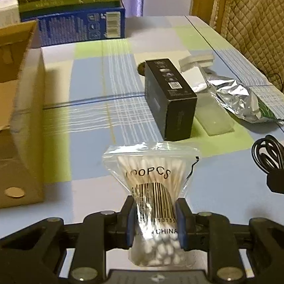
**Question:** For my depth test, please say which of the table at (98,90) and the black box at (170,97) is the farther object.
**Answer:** the table

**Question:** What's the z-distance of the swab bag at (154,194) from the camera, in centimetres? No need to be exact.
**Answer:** 15 centimetres

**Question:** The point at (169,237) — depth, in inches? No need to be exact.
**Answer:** 5 inches

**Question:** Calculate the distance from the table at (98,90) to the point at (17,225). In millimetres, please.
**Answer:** 294 millimetres

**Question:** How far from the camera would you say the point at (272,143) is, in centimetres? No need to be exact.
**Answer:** 20 centimetres

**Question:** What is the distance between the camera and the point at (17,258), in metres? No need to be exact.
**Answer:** 0.06 metres

